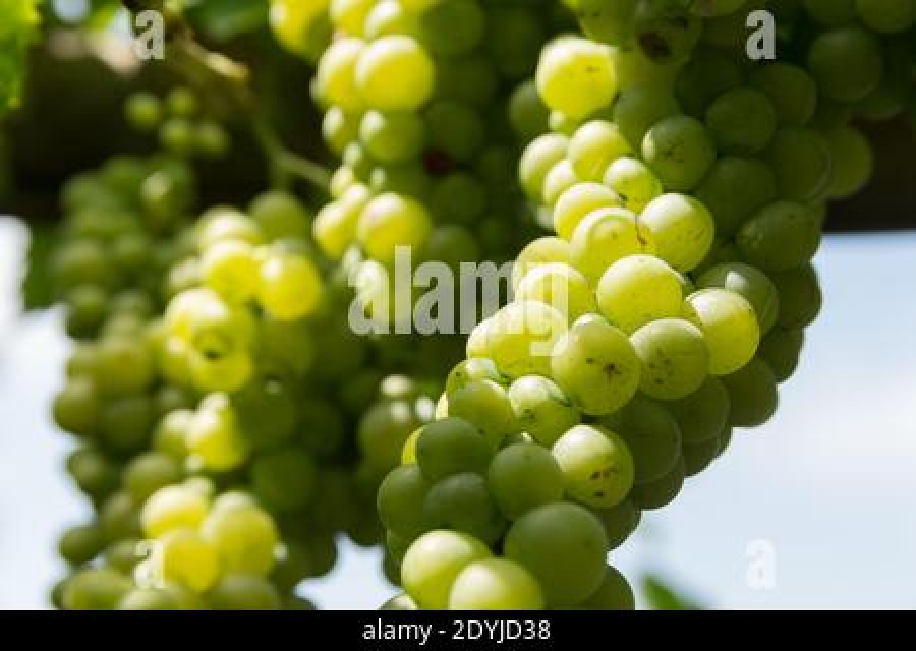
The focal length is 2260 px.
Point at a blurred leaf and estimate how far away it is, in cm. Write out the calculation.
Pixel: (39, 267)
Endpoints: (35, 308), (43, 222)
Size in the image = sqrt((43 - 35)**2 + (308 - 222)**2) = 86 px
Real size ~ 2.3 cm
Depth = focal length * real size / size in the image = 2260 * 2.3 / 86 = 60.4 cm
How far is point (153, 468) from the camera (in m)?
0.497
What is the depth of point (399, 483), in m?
0.380
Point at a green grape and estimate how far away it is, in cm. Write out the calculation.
Pixel: (560, 550)
Endpoints: (528, 513), (593, 593)
Size in the image = sqrt((593 - 528)**2 + (593 - 513)**2) = 103 px
Real size ~ 1.6 cm
Depth = focal length * real size / size in the image = 2260 * 1.6 / 103 = 35.1 cm
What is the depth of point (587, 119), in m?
0.439
